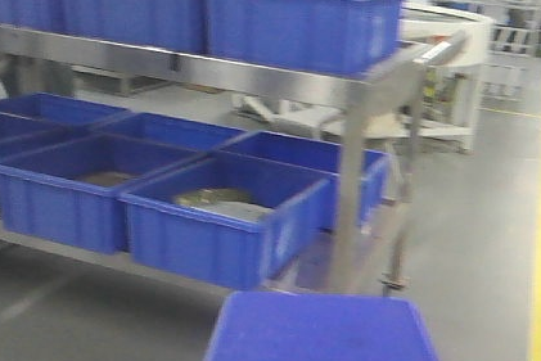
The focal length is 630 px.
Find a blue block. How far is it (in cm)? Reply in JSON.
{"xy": [338, 31], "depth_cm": 112.9}
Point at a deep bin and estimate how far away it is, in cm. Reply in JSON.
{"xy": [46, 202], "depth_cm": 144.8}
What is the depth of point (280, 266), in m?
1.416
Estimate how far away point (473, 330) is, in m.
2.186
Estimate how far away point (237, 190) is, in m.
1.667
